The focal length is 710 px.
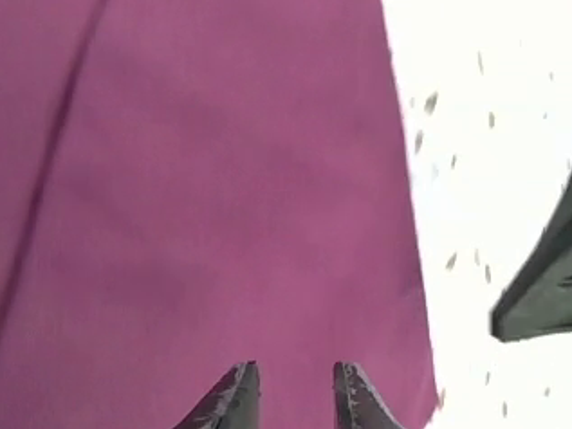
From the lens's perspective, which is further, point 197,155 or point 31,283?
point 197,155

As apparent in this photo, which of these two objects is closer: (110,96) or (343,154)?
(110,96)

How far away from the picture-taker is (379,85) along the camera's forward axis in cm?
38.3

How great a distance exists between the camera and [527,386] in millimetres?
581

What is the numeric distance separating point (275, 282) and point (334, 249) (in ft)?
0.15

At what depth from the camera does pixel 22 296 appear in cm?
22.6

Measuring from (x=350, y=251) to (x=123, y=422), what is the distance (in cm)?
15.2

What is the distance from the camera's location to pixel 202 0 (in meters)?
0.28

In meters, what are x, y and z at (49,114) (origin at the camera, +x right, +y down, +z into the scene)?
(-0.075, -0.032, 0.233)

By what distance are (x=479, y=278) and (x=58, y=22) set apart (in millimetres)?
352

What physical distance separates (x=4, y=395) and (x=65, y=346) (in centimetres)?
2.5

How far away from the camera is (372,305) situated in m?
0.38

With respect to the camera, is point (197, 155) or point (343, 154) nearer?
point (197, 155)

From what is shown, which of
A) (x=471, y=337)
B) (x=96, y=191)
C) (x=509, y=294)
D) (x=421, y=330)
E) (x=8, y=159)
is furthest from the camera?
(x=471, y=337)

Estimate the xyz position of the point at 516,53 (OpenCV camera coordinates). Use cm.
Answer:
(17.9, -12.5, 53.9)

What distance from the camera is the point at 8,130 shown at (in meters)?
0.22

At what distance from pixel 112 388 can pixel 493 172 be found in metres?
0.35

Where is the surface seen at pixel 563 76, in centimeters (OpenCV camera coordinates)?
(25.1, -12.5, 62.4)

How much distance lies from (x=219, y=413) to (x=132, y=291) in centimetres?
15.5

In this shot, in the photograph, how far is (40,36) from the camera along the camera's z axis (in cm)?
23.0

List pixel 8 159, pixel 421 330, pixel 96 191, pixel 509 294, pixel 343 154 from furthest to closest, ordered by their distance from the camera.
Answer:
1. pixel 421 330
2. pixel 343 154
3. pixel 509 294
4. pixel 96 191
5. pixel 8 159

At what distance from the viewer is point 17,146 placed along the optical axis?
225mm

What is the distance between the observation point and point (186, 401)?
0.28 meters
